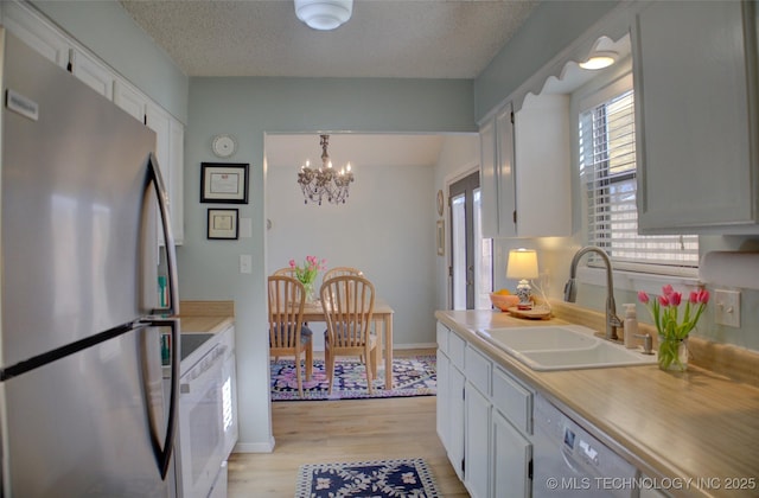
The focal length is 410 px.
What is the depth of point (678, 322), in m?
1.317
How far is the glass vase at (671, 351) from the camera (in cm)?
132.0
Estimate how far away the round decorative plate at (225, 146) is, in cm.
269.9
